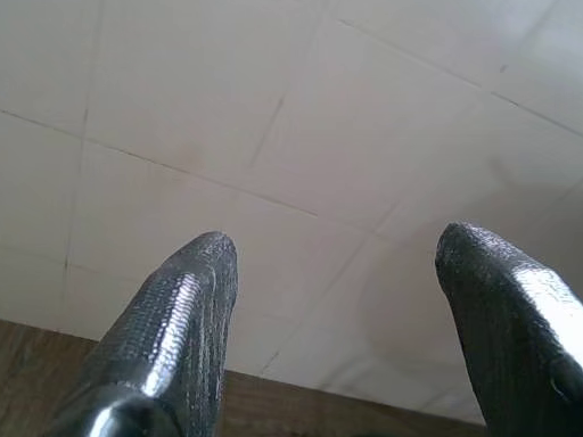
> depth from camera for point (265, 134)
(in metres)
0.526 metres
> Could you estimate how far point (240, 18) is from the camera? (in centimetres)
43.8 centimetres
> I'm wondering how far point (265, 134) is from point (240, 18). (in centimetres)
13.2 centimetres
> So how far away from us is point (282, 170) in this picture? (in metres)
0.560 metres
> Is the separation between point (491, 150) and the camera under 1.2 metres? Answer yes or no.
Yes
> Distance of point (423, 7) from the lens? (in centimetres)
42.4 centimetres
